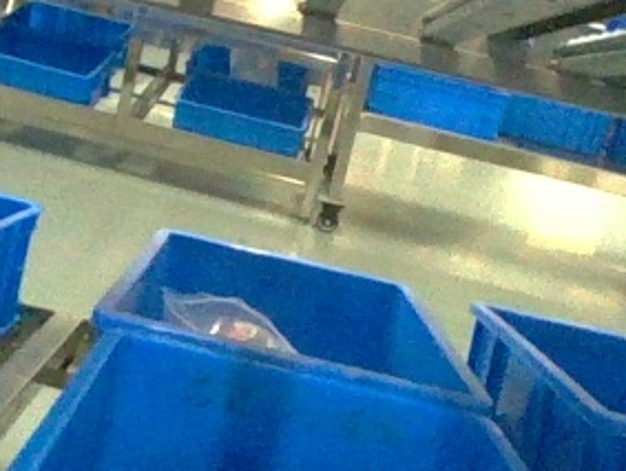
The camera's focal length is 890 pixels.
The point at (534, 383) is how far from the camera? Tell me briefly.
Estimated at 961mm.
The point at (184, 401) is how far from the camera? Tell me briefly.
Estimated at 743mm.
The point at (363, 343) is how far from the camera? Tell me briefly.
Estimated at 1135mm.
